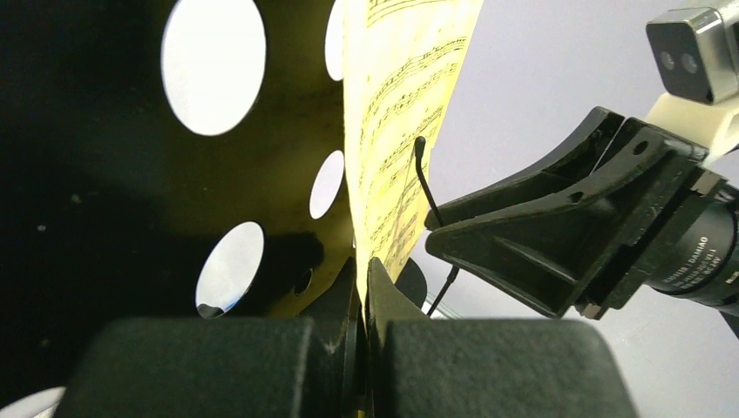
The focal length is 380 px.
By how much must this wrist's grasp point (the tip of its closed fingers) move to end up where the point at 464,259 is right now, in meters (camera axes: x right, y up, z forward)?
(0.054, -0.007, 0.060)

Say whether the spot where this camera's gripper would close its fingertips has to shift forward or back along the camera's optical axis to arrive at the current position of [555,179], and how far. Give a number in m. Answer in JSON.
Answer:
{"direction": "forward", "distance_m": 0.067}

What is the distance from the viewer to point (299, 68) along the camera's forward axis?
75mm

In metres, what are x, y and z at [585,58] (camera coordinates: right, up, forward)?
(0.322, 0.233, 0.559)

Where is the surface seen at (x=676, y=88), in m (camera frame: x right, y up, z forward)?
(0.158, 0.065, 0.192)

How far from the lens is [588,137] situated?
0.209 metres

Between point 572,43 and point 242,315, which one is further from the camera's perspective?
point 572,43

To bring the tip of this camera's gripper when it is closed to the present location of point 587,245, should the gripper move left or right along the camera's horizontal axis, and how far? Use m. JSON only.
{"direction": "right", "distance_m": 0.110}

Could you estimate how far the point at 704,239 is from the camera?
179mm

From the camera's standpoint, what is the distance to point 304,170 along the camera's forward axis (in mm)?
94

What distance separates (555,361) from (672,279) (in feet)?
0.692

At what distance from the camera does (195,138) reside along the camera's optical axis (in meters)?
0.056

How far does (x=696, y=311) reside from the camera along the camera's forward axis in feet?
1.912

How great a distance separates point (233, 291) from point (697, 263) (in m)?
0.216

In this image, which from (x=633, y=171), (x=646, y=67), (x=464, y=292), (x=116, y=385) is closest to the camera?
(x=116, y=385)

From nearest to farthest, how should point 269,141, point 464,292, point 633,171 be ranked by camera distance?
point 269,141 → point 633,171 → point 464,292

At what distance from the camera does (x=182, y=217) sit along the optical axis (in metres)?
0.060

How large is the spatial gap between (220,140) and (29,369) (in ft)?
0.127

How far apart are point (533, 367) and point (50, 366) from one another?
0.187 feet

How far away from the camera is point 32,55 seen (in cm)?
3.4

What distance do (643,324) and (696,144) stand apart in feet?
2.017

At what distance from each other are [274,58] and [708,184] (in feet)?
0.609

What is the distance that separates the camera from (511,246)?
19.5 centimetres

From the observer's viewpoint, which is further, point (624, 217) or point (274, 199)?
point (624, 217)

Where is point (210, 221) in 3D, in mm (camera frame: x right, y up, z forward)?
(-29, -2, 67)

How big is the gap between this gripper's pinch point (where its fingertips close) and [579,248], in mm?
114

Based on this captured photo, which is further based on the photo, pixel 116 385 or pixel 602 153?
pixel 602 153
